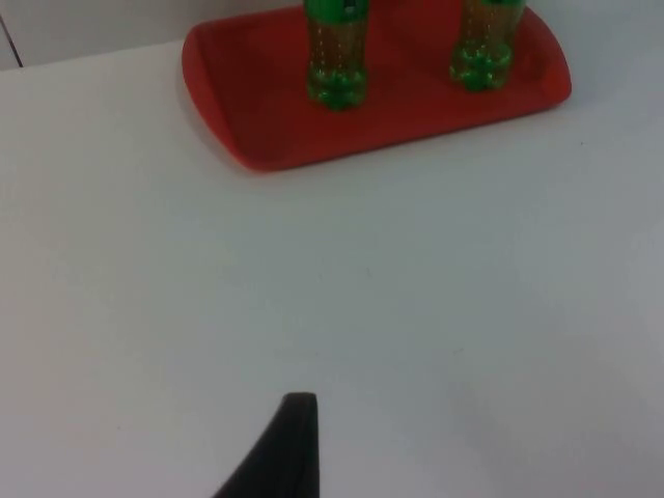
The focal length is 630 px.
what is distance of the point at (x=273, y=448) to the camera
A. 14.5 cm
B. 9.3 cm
B. 9.3 cm
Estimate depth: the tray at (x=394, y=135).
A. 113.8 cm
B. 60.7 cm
B. 60.7 cm
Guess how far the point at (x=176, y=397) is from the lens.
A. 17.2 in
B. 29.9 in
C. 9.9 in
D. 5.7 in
A. 17.2 in
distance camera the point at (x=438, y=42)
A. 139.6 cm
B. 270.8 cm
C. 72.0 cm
C. 72.0 cm
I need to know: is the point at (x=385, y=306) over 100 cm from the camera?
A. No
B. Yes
A. No
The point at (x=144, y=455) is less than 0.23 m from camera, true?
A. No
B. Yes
A. No
